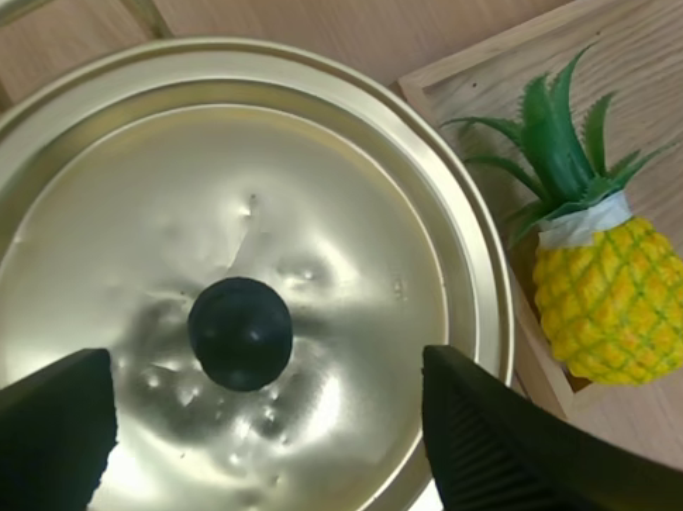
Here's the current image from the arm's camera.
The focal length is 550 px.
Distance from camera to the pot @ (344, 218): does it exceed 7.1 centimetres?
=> Yep.
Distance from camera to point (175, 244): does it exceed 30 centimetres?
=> Nope.
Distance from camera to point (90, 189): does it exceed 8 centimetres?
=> Yep.
